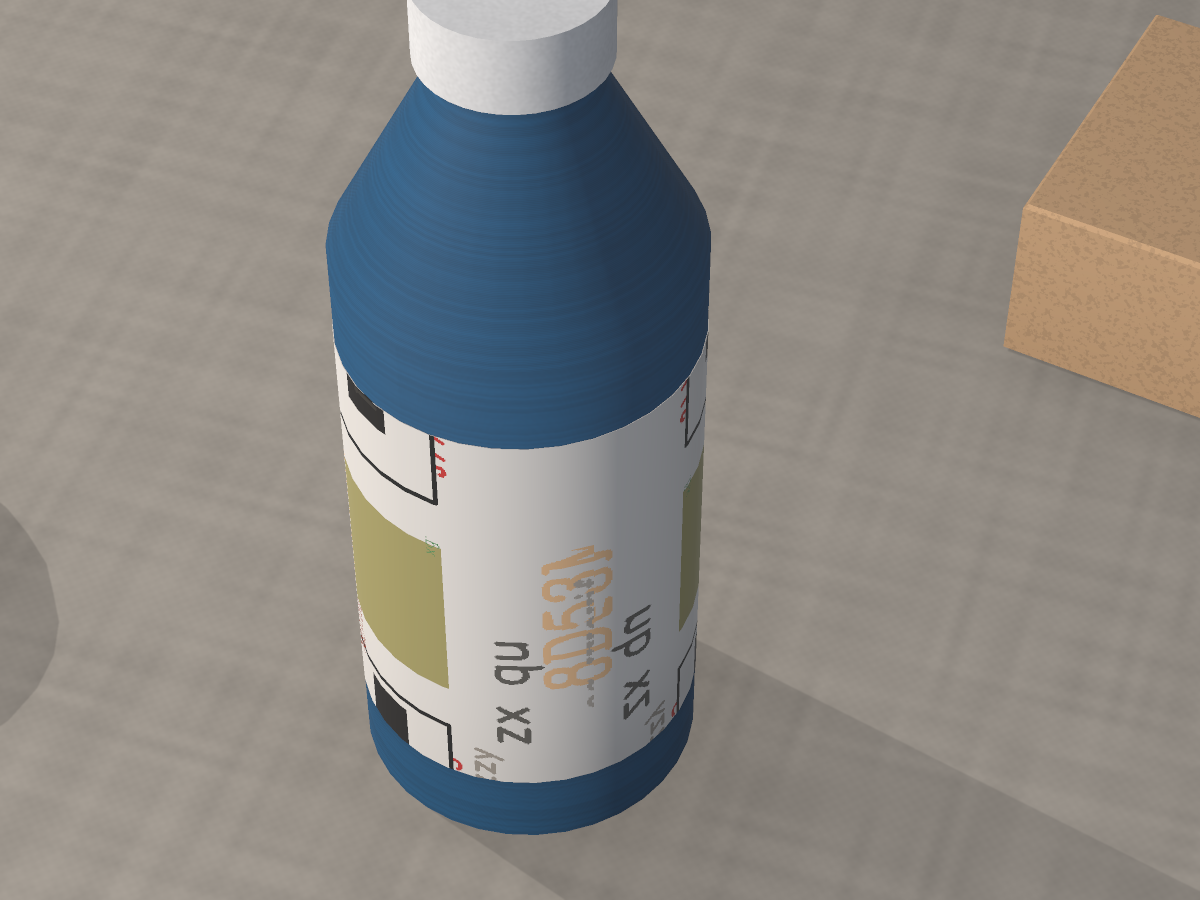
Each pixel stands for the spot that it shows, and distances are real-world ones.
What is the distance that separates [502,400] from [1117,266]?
7.02 inches

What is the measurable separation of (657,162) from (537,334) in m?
0.033

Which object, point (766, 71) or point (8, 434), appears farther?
point (766, 71)

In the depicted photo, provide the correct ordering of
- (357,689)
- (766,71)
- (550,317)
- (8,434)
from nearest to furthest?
(550,317) → (357,689) → (8,434) → (766,71)

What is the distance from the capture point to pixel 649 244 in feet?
1.371

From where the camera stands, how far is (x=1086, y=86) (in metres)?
0.642

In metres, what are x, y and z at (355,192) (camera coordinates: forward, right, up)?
(0.427, -0.037, 0.039)

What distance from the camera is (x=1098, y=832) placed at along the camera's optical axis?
1.626ft

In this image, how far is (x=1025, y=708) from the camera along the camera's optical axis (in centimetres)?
51.5

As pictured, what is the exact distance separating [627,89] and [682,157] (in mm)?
27

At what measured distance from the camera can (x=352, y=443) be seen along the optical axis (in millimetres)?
449

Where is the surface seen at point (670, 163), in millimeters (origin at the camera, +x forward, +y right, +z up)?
(429, 11, 44)

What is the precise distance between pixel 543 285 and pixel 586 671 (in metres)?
0.082

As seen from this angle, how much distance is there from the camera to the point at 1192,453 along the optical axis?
22.06 inches

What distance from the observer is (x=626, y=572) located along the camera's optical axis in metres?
0.453

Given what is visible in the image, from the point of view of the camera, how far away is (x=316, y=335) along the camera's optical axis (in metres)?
0.584

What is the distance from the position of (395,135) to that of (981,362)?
0.197 meters

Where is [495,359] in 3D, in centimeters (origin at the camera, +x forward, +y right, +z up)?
(41.4, -1.5, 1.3)

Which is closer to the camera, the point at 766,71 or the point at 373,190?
the point at 373,190

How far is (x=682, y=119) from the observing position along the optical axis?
633 millimetres

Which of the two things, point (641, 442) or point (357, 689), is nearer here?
point (641, 442)

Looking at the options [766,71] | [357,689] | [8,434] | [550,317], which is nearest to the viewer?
[550,317]

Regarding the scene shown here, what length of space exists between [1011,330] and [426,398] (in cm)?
19.0
